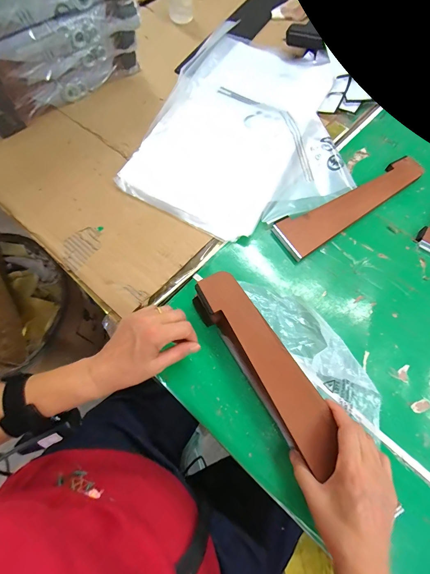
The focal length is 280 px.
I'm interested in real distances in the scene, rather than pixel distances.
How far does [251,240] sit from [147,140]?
308 mm

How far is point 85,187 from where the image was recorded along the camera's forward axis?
520mm

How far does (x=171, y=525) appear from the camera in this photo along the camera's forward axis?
326 millimetres

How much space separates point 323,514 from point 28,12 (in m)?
0.816

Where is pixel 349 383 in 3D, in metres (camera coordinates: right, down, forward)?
(0.195, 0.140, 0.400)

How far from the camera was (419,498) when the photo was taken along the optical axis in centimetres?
35.2

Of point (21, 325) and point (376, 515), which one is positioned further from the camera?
point (21, 325)

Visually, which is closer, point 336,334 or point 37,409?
point 37,409

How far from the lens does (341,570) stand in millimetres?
259

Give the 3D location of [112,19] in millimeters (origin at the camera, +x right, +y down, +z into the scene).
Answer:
(-194, -505, 523)

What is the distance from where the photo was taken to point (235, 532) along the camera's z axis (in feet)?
1.298

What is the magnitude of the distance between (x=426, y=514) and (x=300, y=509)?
0.518 feet

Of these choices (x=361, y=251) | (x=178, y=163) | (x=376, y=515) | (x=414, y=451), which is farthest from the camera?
(x=178, y=163)

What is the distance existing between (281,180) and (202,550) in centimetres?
57.4

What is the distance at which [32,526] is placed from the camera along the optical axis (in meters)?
0.199

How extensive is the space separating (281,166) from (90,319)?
613 millimetres

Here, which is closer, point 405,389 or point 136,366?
point 136,366

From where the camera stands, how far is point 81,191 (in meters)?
0.513

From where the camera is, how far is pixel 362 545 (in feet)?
0.864

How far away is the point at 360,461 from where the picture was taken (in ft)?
0.967

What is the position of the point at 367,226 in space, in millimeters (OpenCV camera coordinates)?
(282, -111, 510)

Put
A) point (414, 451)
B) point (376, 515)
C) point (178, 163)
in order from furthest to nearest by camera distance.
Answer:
point (178, 163) > point (414, 451) > point (376, 515)

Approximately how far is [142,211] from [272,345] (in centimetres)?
32.8
